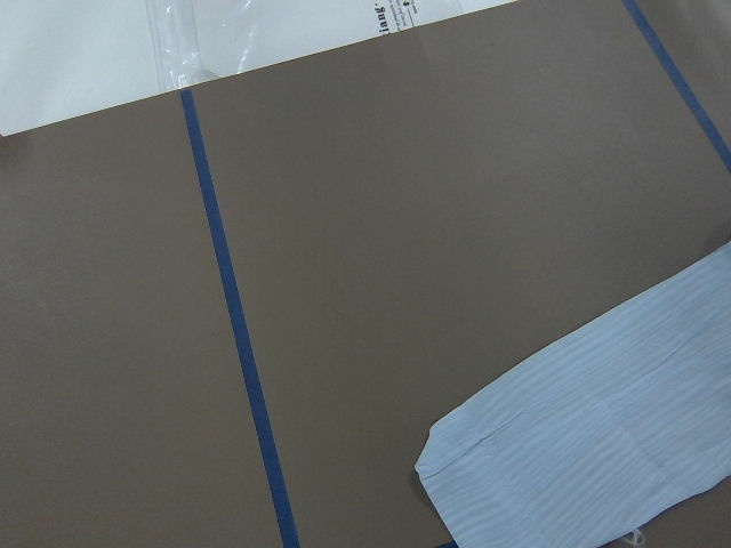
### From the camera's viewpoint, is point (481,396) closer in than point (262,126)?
yes

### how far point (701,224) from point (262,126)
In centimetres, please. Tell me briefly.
Roughly 35.1 centimeters in a straight line.

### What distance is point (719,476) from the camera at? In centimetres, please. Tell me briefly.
I'd estimate 33.7 centimeters.

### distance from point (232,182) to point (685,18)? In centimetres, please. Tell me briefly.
~41.8 centimeters

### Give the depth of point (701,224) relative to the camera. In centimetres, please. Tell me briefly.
I'd say 39.9 centimeters.

